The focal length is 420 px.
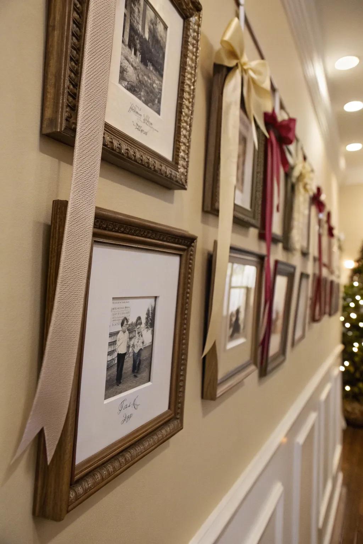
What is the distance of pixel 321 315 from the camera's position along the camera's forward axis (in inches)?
105

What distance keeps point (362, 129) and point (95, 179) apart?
11.4 feet

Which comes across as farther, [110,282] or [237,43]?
[237,43]

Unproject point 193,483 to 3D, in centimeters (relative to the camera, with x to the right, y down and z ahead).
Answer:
(2, 42, 83)

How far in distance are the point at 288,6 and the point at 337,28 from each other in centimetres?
62

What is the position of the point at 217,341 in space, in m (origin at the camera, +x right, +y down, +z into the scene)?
(0.08, 0.15, 0.92)

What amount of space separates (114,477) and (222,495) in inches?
22.0

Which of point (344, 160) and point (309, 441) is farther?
point (344, 160)

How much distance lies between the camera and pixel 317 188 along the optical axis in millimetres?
2193

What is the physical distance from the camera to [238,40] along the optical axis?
2.63ft

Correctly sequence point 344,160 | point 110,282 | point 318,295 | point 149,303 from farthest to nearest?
point 344,160
point 318,295
point 149,303
point 110,282

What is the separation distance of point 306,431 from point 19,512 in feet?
5.92

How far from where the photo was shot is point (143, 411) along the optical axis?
2.02 feet

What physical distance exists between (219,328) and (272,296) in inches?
18.5

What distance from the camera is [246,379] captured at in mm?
1179

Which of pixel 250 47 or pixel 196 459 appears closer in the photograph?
pixel 196 459

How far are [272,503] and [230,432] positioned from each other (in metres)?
0.50

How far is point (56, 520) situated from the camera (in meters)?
0.43

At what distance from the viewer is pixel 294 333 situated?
6.07 ft

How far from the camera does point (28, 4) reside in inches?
15.6

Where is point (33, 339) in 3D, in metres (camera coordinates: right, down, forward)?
(-0.15, 0.07, 0.42)

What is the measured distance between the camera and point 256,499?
4.02ft

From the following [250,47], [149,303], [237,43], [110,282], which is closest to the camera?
[110,282]
